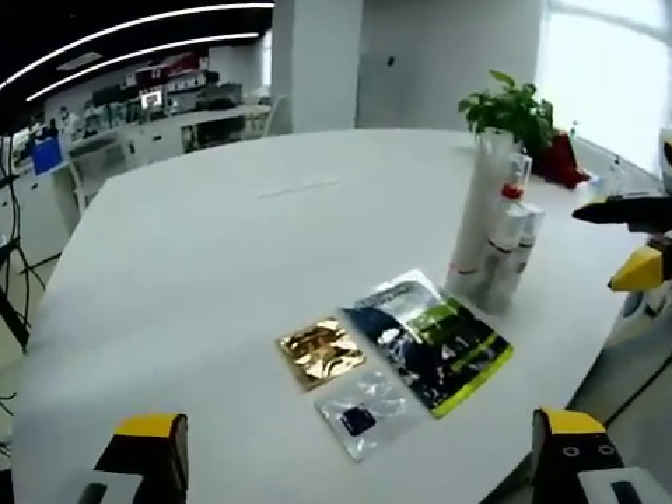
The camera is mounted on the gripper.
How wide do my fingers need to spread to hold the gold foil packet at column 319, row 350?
62 mm
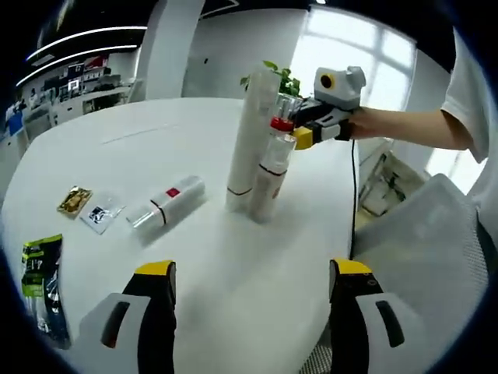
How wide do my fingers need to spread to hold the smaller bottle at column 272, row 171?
32 mm
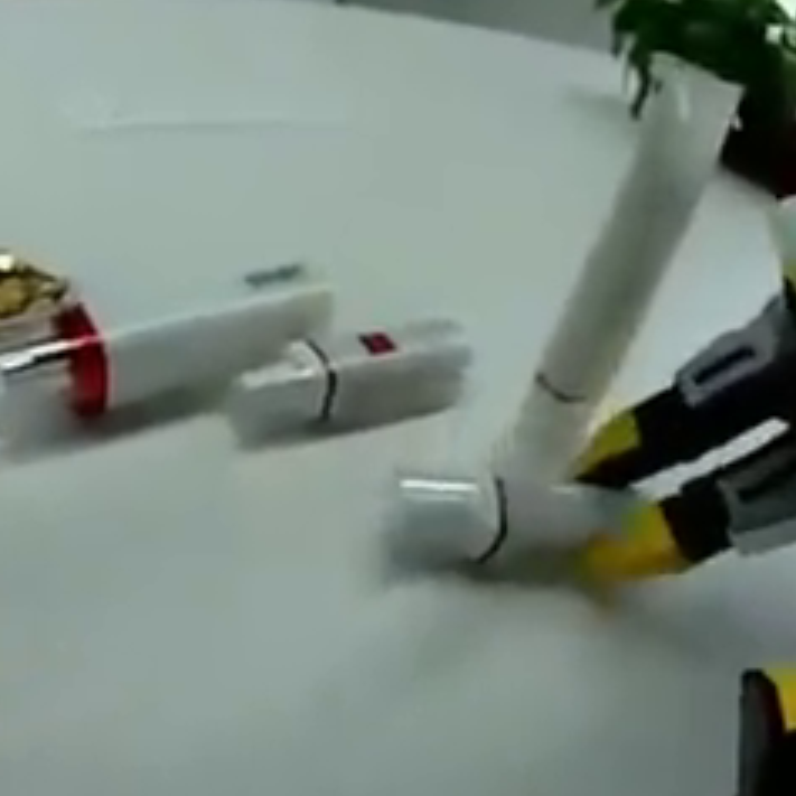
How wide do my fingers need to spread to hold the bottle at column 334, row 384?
41 mm
